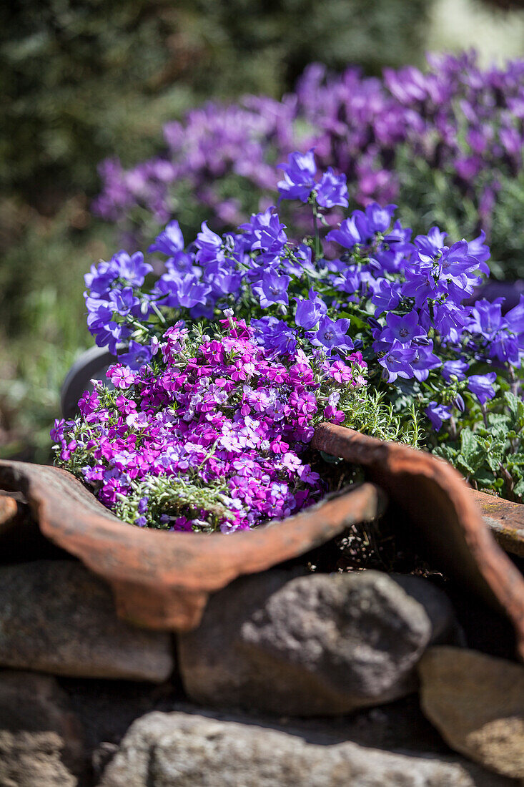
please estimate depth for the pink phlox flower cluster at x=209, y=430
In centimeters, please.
56.2 cm
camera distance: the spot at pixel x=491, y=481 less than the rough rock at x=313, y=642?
no
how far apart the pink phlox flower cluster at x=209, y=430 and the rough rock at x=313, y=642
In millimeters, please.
156 mm
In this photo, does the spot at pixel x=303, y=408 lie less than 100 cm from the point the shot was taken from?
yes
